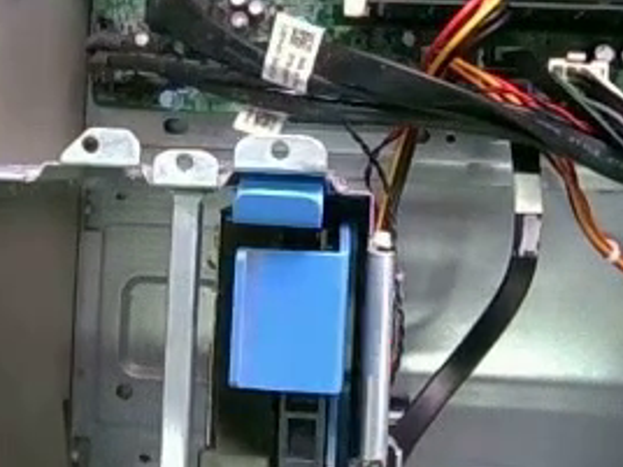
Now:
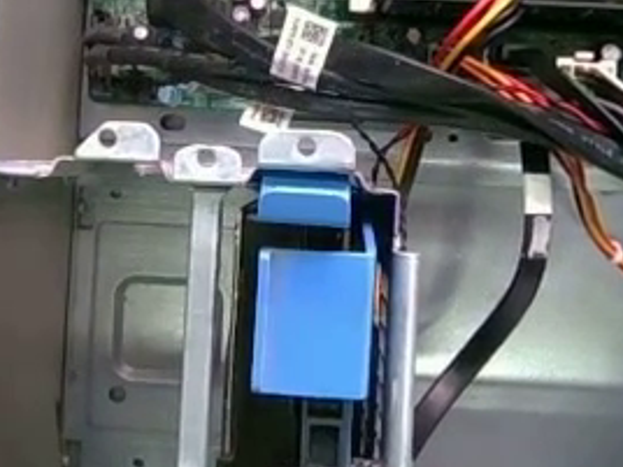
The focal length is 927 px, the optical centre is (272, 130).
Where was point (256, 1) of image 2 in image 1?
[255, 6]
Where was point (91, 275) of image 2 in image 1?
[98, 275]
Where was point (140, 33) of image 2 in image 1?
[141, 39]
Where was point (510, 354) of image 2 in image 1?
[513, 351]
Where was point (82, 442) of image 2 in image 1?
[91, 438]
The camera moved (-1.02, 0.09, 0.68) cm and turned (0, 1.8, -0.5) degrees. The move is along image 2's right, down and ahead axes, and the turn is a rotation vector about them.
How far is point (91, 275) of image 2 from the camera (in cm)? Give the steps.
In image 1: (98, 275)
Lens distortion: small
Without the rotation = (98, 275) rotated by (0, -1.8, 0.5) degrees = (66, 274)
Disparity in x = 66 - 91 = -25 px
Pixels from centre = 66 - 272 = -206 px
Depth = (focal length × move right - pixels from centre × move ahead) / disparity = (927 × (-1.02) - (-206) × 0.68) / (-25) = (-945.54 - (-140.08)) / (-25) = -805.46 / (-25) = 32.2 cm
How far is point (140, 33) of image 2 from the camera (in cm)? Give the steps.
In image 1: (141, 39)
Lens distortion: small
Without the rotation = (141, 39) rotated by (0, -1.8, 0.5) degrees = (112, 37)
Disparity in x = 112 - 140 = -28 px
Pixels from centre = 112 - 272 = -160 px
Depth = (focal length × move right - pixels from centre × move ahead) / disparity = (927 × (-1.02) - (-160) × 0.68) / (-28) = (-945.54 - (-108.8)) / (-28) = -836.74 / (-28) = 29.9 cm
